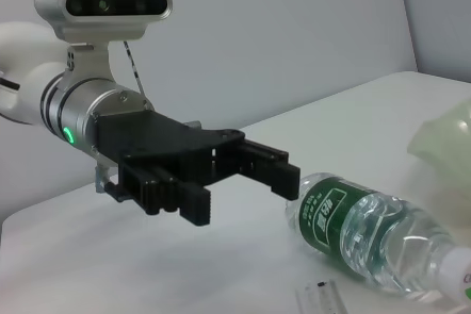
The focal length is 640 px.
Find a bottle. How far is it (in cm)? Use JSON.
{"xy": [383, 236], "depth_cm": 43.1}
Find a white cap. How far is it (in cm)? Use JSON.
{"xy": [466, 277], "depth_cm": 38.0}
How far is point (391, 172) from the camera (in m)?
0.634
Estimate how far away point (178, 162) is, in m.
0.361
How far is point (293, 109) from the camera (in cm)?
94.0
